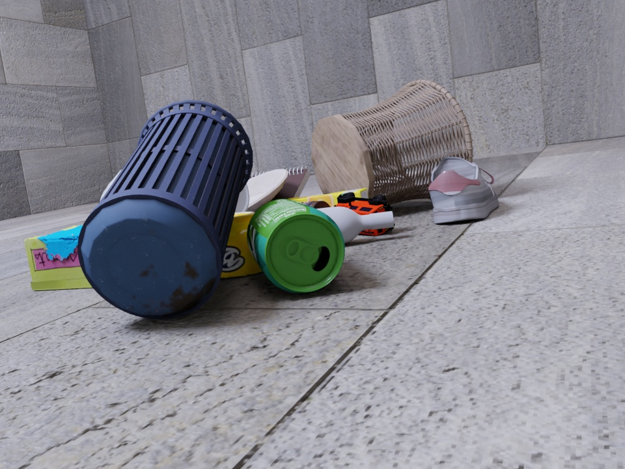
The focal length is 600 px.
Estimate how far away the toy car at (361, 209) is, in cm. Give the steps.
Endpoints: (336, 205), (390, 206)
Actual span ~ 7.9 cm
Span in the image = sqrt((390 - 336)**2 + (206 - 205)**2) = 54 px
Distance from the camera = focal length * actual span / span in the image = 600 * 7.9 / 54 = 87.8 cm
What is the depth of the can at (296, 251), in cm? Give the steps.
Endpoints: (248, 243), (344, 243)
Actual span ~ 9.9 cm
Span in the image = 344 - 248 = 96 px
Distance from the camera = focal length * actual span / span in the image = 600 * 9.9 / 96 = 61.9 cm
